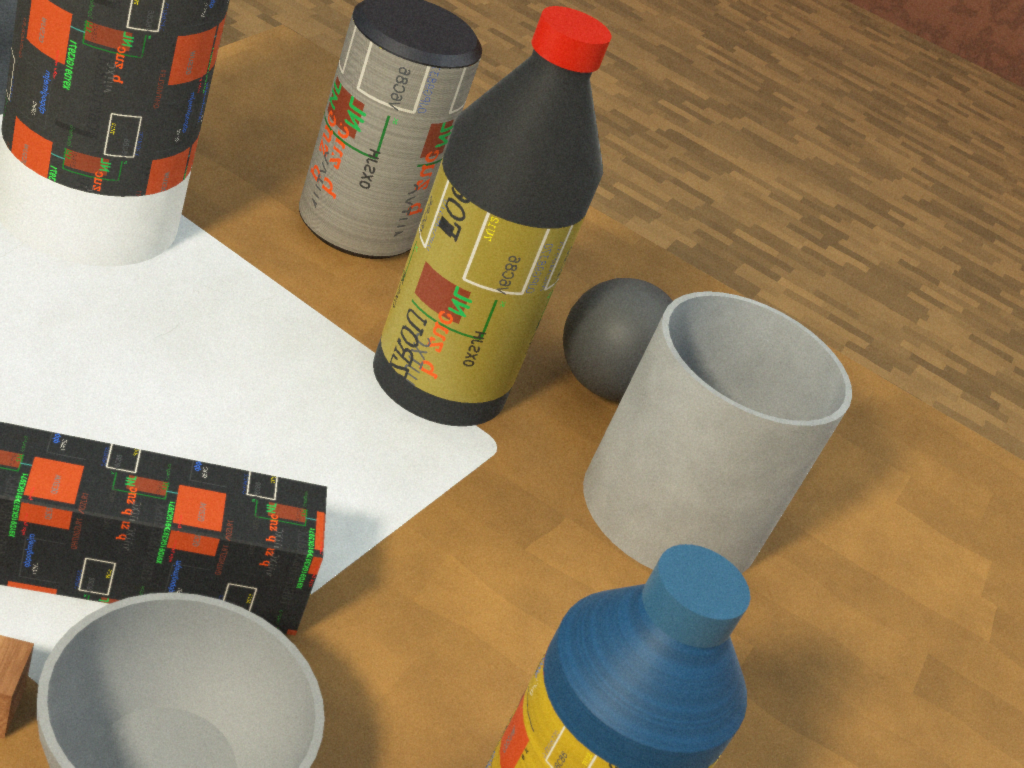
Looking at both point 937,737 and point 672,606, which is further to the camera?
point 937,737

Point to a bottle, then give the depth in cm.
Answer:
[638, 674], 42.9 cm

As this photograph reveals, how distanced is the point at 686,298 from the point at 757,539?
11.2 cm

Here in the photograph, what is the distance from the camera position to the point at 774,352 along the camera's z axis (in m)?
0.66

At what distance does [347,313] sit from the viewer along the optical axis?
0.71 m

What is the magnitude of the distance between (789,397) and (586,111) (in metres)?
0.17

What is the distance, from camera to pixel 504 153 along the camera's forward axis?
1.916 ft

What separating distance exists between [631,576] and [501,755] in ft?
0.53

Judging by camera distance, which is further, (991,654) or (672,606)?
(991,654)

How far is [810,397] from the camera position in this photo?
64.5 cm

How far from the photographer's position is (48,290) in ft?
2.12

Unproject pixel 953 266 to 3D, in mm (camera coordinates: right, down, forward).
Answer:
(870, -232, 2811)

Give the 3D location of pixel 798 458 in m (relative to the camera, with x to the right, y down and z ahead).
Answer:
(0.120, 0.031, 0.599)

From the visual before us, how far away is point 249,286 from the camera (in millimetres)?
696

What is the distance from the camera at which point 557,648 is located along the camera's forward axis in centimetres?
44.7

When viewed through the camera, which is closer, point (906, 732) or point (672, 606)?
point (672, 606)

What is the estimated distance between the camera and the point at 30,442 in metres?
0.51

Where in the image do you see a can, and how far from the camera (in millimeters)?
[387, 125], 695 millimeters

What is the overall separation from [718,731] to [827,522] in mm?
284
